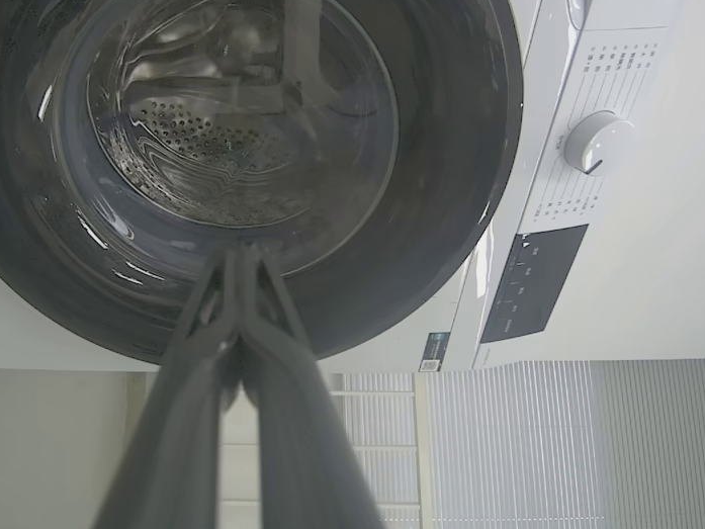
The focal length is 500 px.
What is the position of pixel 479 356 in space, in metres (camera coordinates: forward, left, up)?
(0.651, -0.150, -0.110)

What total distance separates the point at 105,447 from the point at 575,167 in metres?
1.528

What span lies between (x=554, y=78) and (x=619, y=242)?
0.242 m

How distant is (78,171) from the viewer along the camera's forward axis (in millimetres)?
433

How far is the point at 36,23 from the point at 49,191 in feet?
0.484

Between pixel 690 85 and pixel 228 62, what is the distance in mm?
431

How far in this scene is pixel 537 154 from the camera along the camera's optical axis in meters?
0.492

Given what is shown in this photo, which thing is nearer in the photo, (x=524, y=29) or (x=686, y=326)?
(x=524, y=29)

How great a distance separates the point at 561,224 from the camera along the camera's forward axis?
0.559 m

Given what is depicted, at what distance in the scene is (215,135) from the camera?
46.7cm

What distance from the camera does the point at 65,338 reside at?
1.763 ft

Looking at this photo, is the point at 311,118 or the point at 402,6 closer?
the point at 402,6

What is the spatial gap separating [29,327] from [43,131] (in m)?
0.255

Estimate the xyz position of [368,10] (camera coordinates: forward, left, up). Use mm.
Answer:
(380, -13, 198)

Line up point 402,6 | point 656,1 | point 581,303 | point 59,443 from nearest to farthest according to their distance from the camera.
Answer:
point 402,6 < point 656,1 < point 581,303 < point 59,443

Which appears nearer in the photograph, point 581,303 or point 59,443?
point 581,303

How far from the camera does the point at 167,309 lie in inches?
19.36

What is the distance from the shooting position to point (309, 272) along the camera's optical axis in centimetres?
50.7

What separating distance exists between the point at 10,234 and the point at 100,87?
158 millimetres

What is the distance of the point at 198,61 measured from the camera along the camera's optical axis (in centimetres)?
42.2

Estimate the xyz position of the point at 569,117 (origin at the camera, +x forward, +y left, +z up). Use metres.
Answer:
(0.477, -0.194, 0.134)

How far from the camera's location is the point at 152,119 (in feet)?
1.466

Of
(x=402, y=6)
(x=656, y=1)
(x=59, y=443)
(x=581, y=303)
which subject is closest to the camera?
(x=402, y=6)
